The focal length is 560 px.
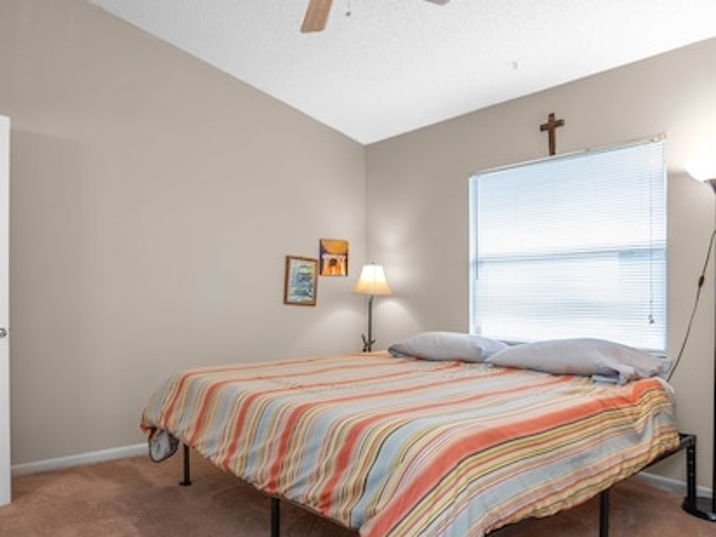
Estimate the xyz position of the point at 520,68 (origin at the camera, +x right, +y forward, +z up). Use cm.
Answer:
(105, 378, 130)

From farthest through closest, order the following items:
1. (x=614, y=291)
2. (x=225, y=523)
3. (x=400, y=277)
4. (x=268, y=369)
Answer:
(x=400, y=277)
(x=614, y=291)
(x=268, y=369)
(x=225, y=523)

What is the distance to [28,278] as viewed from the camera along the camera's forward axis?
3.31 m

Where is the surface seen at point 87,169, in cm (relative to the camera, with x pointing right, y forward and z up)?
(-179, 357, 65)

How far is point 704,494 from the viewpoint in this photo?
323cm

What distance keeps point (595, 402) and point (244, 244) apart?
284 centimetres

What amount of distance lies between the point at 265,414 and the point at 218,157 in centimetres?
255

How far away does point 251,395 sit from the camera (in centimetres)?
243

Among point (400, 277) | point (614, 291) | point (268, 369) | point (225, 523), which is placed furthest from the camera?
point (400, 277)

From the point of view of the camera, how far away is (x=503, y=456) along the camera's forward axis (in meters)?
1.88

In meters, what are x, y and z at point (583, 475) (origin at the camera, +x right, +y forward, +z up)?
(0.86, 2.20, -0.80)

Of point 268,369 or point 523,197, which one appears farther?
point 523,197

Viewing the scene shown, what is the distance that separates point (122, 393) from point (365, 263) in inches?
99.0

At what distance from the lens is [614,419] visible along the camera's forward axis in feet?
8.11

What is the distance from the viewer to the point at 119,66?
12.3 ft

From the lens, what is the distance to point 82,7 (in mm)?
3602

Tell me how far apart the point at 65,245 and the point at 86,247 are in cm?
13

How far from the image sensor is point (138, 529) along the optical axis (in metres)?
2.55

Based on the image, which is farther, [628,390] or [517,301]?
[517,301]

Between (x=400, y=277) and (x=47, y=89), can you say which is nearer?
(x=47, y=89)

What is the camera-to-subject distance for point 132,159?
12.4ft

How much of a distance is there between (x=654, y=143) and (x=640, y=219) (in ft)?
1.51

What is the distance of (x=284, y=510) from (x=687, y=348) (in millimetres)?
2458
